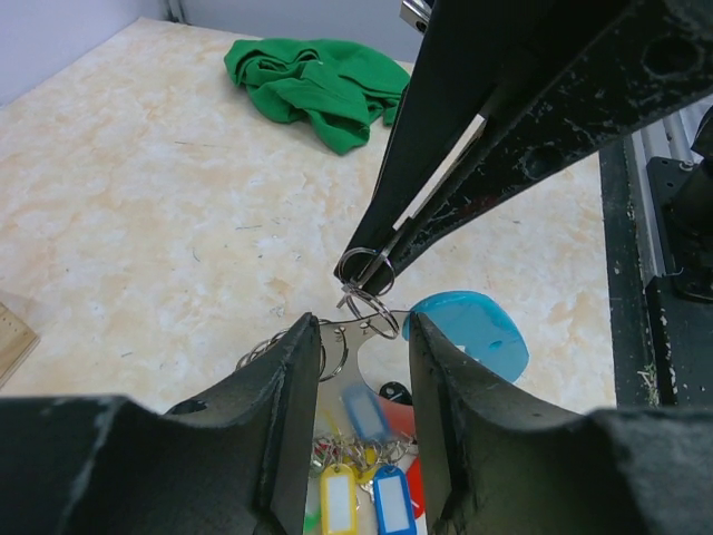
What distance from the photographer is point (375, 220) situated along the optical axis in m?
0.129

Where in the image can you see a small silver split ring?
(364, 268)

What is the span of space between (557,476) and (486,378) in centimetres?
5.0

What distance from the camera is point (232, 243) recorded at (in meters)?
0.400

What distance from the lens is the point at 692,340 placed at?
34.8 cm

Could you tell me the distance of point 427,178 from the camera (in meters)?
0.115

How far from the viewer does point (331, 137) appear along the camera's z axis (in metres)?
0.479

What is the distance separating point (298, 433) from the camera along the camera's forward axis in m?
0.102

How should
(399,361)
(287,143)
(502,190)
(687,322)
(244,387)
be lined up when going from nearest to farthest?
1. (244,387)
2. (502,190)
3. (399,361)
4. (687,322)
5. (287,143)

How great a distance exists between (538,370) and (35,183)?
51.1cm

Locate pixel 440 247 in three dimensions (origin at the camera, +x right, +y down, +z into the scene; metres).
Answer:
(0.073, -0.019, 0.405)

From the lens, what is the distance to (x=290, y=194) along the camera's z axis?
17.48 inches

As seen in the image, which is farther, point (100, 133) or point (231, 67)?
point (231, 67)

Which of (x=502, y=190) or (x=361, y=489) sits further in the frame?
(x=361, y=489)

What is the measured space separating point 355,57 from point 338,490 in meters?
0.497

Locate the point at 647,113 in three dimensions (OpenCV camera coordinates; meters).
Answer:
(0.053, -0.029, 0.080)

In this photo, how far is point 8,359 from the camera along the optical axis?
0.309 meters

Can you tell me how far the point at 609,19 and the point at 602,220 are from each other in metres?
0.415
